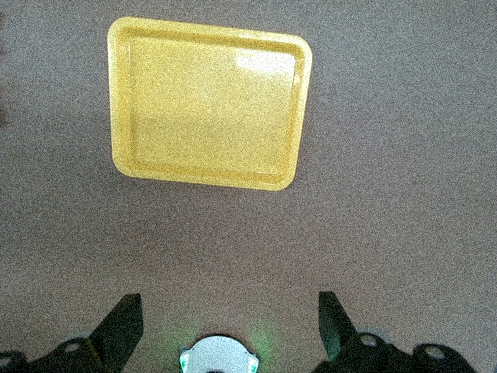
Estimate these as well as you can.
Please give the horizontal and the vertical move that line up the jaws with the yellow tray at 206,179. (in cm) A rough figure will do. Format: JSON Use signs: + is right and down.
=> {"right_cm": -7, "down_cm": -3}
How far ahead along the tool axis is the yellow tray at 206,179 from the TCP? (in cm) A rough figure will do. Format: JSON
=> {"estimate_cm": 40}
